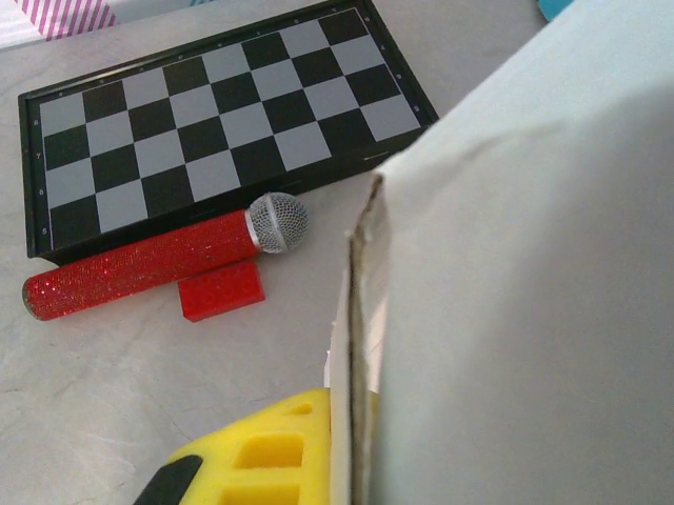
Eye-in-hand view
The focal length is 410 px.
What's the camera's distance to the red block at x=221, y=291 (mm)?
Around 327 millimetres.

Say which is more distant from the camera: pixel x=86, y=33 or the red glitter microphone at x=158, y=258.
Pixel x=86, y=33.

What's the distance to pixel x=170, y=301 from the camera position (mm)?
Around 350 millimetres.

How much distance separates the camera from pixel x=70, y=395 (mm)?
Around 326 millimetres.

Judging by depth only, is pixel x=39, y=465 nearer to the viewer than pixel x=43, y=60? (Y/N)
Y.

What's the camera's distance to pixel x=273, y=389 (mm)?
Around 317 millimetres.

